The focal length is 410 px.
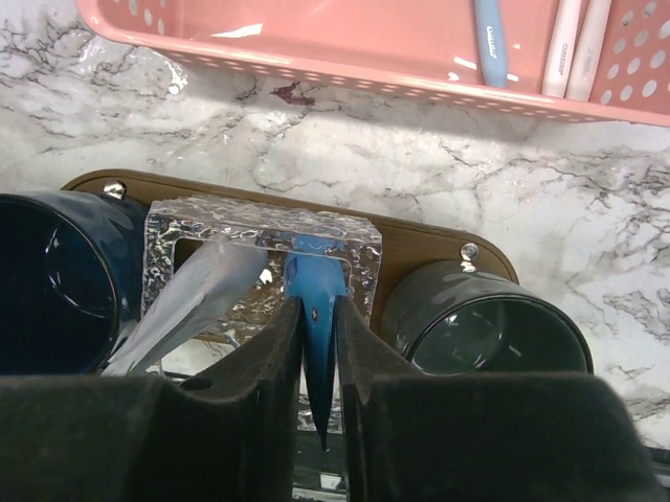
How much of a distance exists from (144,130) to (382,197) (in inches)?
6.38

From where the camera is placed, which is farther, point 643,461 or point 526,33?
point 526,33

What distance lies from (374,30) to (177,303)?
0.683ft

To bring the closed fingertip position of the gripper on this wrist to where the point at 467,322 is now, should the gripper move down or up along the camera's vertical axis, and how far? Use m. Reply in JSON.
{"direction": "down", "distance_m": 0.025}

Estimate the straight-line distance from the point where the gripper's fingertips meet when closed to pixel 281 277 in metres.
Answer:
0.048

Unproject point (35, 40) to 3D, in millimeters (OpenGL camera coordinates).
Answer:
(-188, 133, -251)

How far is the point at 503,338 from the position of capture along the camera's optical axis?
10.29 inches

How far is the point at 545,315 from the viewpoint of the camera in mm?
188

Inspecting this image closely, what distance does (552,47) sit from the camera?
0.256 metres

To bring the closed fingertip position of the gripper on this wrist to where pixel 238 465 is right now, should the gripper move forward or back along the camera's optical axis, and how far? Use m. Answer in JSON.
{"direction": "back", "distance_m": 0.092}

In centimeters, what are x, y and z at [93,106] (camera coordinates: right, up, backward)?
(-15.7, 9.5, -26.0)

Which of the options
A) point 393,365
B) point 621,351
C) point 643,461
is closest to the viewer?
point 643,461

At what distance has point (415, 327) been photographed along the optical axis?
7.35 inches

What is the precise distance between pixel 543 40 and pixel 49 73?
1.032ft

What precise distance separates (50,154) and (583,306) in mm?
387

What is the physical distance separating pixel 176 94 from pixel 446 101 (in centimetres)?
17.4

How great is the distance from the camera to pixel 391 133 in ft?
0.889

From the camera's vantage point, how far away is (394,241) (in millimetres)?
260

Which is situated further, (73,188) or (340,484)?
(340,484)

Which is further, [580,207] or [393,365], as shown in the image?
[580,207]

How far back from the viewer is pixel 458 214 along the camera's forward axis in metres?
0.284

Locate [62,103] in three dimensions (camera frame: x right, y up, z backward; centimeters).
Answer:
(-17.7, 9.7, -25.9)

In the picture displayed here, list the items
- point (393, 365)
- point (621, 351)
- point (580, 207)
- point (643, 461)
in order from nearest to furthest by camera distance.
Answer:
point (643, 461), point (393, 365), point (580, 207), point (621, 351)

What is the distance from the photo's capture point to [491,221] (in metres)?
0.286

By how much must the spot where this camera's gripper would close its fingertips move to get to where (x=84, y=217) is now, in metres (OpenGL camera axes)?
(-0.104, 0.035, -0.026)

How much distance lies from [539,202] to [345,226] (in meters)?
0.167

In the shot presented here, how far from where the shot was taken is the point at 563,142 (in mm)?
276
